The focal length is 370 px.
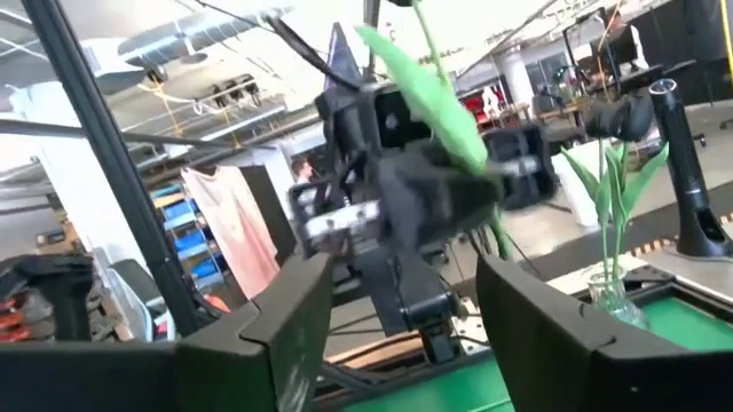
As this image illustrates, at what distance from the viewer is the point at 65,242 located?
3.41 meters

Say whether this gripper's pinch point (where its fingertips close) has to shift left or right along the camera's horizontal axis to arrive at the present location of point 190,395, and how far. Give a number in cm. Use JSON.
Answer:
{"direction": "left", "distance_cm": 3.0}

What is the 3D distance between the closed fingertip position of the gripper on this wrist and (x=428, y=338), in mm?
532

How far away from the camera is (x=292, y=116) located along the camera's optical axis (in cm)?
495.8

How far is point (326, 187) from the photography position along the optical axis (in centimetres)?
23.4

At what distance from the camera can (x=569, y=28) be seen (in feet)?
15.78

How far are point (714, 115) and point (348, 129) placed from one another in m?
5.89

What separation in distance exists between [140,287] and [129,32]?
2.29m

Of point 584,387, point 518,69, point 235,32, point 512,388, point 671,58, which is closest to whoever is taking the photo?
point 584,387

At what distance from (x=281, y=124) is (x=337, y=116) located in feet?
16.10

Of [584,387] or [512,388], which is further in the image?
[512,388]

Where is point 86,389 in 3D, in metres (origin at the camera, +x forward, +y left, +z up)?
(0.035, 0.027, -0.017)

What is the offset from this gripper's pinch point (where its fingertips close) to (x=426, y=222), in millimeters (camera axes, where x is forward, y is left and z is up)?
(101, -21, 10)

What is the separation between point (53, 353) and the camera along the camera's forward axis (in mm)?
36

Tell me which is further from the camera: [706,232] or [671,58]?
[671,58]

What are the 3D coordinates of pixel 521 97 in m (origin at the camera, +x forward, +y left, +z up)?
(4.932, -2.017, 1.482)

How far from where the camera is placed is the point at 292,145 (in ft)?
16.38

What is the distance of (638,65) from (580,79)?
3.018ft

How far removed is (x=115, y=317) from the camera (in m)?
3.54

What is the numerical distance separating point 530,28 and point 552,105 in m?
1.06

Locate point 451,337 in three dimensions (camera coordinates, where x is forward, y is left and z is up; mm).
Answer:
(612, -134, -213)

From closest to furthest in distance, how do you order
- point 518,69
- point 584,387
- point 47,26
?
point 584,387
point 47,26
point 518,69

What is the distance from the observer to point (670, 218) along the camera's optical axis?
2.73m

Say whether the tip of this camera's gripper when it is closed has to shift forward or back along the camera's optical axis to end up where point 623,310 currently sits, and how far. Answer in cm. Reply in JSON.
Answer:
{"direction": "forward", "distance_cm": 32.8}

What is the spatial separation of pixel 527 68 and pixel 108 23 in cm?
467.8

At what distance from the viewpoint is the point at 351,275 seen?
40.01 inches
